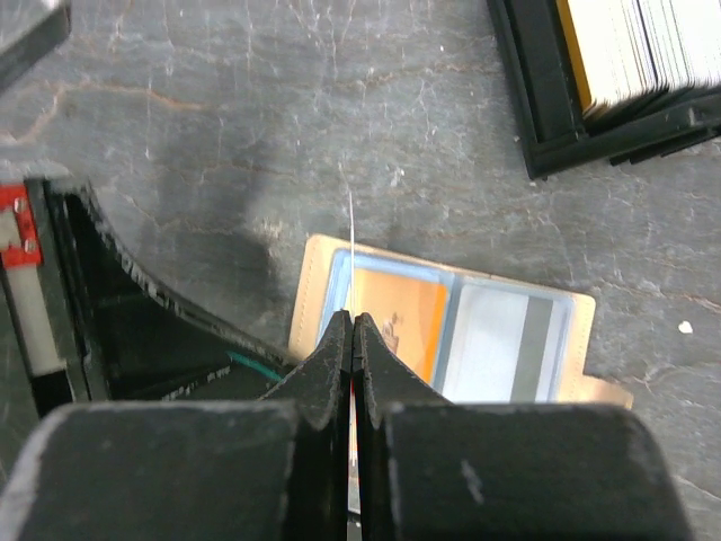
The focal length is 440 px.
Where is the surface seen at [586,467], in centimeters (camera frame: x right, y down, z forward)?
(1.6, 1.4, 3.1)

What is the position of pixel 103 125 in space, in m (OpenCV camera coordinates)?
(-0.139, -0.080, 0.238)

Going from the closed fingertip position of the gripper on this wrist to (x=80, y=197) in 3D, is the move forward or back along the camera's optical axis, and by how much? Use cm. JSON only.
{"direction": "back", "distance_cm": 2.8}

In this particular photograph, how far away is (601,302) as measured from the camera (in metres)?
0.236

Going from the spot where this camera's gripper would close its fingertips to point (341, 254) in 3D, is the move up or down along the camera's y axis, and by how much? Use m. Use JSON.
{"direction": "up", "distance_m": 0.027}

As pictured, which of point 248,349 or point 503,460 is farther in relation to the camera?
point 248,349

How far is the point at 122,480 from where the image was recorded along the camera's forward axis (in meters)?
0.031

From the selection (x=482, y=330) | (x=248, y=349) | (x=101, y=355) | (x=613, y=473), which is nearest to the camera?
(x=613, y=473)

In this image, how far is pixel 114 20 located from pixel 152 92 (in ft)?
0.147

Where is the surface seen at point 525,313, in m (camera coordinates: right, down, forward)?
(0.089, 0.022, 0.233)

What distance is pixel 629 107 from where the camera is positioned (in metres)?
0.192

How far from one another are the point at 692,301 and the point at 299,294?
0.695 feet

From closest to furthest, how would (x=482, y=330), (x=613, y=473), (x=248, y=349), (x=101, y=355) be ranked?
(x=613, y=473) < (x=101, y=355) < (x=248, y=349) < (x=482, y=330)

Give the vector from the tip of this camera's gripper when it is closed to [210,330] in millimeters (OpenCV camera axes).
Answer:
(-53, 4, 14)

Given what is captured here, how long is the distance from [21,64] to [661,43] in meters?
0.227

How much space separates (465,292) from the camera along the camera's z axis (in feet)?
0.770

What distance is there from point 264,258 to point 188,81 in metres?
0.105

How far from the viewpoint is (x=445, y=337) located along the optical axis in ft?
0.765

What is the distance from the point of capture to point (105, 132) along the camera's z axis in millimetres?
238

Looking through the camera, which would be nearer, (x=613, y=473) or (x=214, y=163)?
(x=613, y=473)

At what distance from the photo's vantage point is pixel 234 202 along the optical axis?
238 millimetres

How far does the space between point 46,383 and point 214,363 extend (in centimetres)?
5.9

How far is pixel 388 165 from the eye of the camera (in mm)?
237

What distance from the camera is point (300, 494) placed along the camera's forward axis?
4.5 centimetres

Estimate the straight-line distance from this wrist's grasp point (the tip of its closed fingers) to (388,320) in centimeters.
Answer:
8.6

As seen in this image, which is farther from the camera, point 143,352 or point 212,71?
point 212,71

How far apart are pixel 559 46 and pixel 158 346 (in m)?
0.204
